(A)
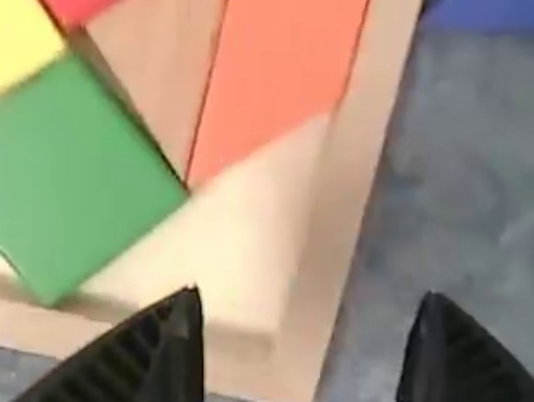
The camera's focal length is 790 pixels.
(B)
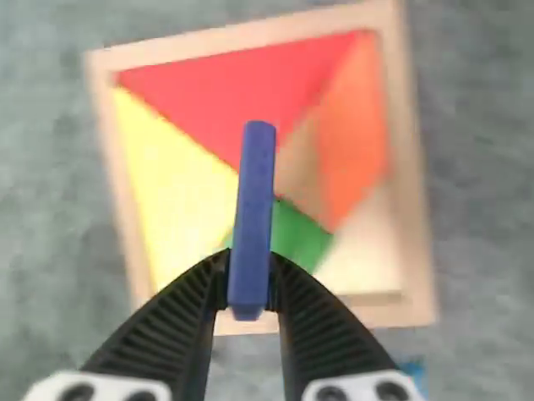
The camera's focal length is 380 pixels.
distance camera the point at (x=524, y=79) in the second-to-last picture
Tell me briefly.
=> Estimated at 16.0 centimetres.
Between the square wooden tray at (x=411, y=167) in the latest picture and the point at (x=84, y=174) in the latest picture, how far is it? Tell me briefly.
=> About 14.0 centimetres, straight-line.
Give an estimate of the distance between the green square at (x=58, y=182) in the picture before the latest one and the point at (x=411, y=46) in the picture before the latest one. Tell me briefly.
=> Estimated: 7.4 centimetres.
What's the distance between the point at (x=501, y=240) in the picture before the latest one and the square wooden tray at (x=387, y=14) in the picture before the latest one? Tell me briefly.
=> About 5.3 centimetres, straight-line.
